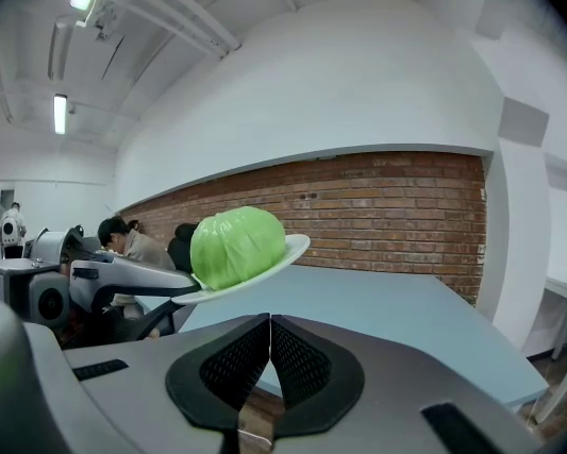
Question: How far does the surface at (174, 358) lie from the point of view of this shot? Reply in plain English.
Answer: 4.5 centimetres, roughly.

Question: In this image, which is closer: the surface at (413, 185) or the surface at (245, 167)? Reply in plain English.
Answer: Looks like the surface at (413, 185).

Question: is the surface at (409, 211) behind the surface at (136, 207) depth-wise
Answer: Nope.

Question: Where along the depth axis is the surface at (247, 108), counting from the camera? Reply in plain English.
Answer: Roughly 99.4 centimetres from the viewpoint.

Question: camera to the surface at (319, 101) distance pls
Reply in plain English.
Answer: Around 79.3 centimetres.

